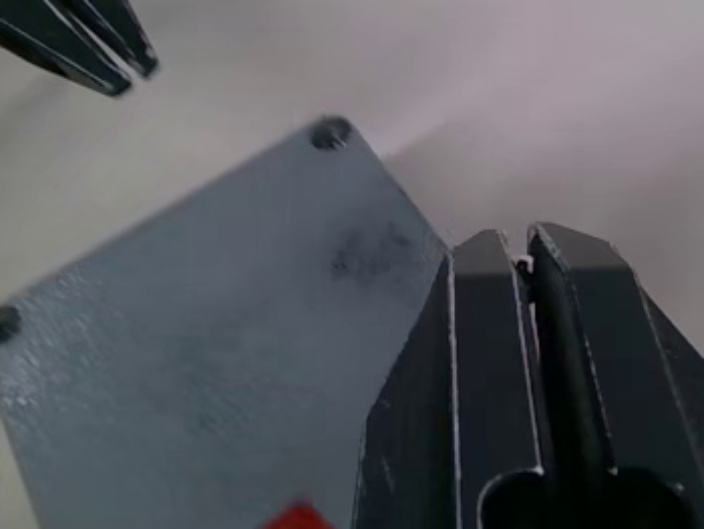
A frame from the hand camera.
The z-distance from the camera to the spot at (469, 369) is 6.7 cm.
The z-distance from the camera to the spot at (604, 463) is 6.0 cm.
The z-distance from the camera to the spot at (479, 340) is 6.9 cm.
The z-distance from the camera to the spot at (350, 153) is 14.0 cm.
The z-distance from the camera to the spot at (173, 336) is 13.2 cm.
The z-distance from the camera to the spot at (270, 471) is 11.8 cm.
